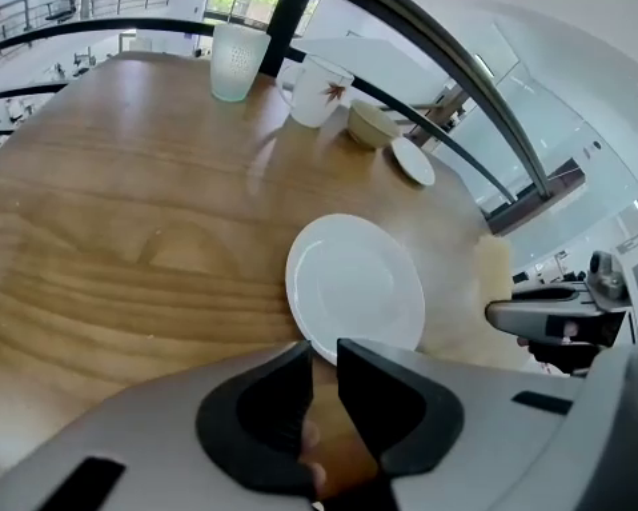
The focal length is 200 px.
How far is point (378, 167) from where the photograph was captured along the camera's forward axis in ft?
1.05

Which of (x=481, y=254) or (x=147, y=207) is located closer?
(x=147, y=207)

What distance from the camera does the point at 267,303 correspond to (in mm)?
146

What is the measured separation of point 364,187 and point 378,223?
6.1 cm

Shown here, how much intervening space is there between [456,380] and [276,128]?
0.31 metres

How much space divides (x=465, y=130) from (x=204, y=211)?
444.0 cm

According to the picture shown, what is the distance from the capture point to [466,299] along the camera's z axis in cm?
27.1

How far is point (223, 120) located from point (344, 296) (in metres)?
0.26

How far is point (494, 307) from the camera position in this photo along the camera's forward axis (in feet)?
0.50

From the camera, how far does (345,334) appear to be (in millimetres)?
158

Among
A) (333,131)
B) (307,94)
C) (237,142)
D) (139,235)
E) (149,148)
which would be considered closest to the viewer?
(139,235)

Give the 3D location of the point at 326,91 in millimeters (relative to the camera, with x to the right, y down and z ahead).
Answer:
(11, -221, 225)

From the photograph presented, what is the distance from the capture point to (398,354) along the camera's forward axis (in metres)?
0.08

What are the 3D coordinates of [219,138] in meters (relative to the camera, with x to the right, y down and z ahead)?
(-0.115, -0.134, 0.196)

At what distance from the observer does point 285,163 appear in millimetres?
223

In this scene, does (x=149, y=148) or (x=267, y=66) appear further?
(x=267, y=66)

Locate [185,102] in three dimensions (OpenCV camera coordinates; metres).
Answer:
(-0.179, -0.204, 0.199)

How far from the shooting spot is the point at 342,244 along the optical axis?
193mm

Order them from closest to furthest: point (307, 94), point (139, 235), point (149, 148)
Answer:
point (139, 235) < point (149, 148) < point (307, 94)

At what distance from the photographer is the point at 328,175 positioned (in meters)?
0.25

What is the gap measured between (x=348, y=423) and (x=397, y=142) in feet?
1.57

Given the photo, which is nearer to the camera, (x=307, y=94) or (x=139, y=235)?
(x=139, y=235)

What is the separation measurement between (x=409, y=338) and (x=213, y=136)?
11.82 inches
